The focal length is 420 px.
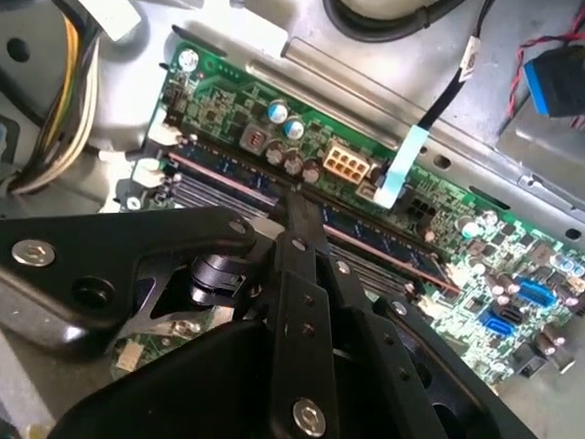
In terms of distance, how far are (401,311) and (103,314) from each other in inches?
3.16

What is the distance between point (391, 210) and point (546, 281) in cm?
9.6

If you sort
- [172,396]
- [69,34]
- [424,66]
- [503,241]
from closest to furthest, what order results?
[172,396], [69,34], [424,66], [503,241]

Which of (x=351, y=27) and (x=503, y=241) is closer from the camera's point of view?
(x=351, y=27)

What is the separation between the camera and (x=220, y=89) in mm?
180

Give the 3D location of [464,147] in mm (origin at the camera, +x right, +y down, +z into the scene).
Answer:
(83, -35, 204)

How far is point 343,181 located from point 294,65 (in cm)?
5.6

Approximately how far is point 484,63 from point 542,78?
1.64 inches

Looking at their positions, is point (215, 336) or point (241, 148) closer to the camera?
point (215, 336)

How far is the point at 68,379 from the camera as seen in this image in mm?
62

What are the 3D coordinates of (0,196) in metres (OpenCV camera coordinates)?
(-0.129, -0.010, 0.178)

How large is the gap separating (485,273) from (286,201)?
0.419 feet

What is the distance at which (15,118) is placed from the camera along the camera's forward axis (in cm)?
19.3

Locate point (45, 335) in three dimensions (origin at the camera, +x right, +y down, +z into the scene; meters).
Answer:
(-0.039, 0.018, 0.063)

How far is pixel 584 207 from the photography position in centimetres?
14.4

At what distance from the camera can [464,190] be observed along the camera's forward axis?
200mm

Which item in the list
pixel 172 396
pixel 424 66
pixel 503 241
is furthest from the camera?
pixel 503 241

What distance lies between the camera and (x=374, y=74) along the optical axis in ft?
0.625

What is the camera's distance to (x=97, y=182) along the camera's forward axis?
8.13 inches

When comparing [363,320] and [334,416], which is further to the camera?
[363,320]

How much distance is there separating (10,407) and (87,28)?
0.156 meters

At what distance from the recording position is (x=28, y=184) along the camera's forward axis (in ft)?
0.602

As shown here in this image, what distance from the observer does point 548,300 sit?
8.71 inches
